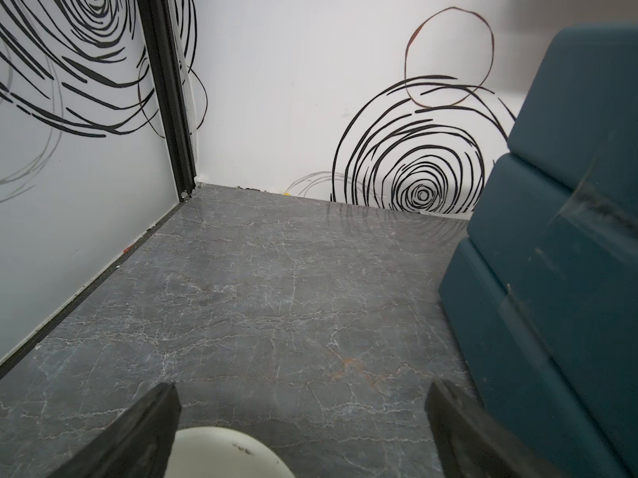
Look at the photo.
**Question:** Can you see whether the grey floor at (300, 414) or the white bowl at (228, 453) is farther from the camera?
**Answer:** grey floor

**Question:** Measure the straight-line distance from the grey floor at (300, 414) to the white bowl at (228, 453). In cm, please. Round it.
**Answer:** 7

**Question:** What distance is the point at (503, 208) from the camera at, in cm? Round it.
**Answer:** 21

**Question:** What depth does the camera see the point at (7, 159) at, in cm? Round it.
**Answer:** 23

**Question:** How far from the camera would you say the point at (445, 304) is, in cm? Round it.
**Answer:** 29

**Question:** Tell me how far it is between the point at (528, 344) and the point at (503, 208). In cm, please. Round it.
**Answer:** 9

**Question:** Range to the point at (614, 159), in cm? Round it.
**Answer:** 14

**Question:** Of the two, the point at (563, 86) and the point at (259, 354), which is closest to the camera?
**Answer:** point at (563, 86)

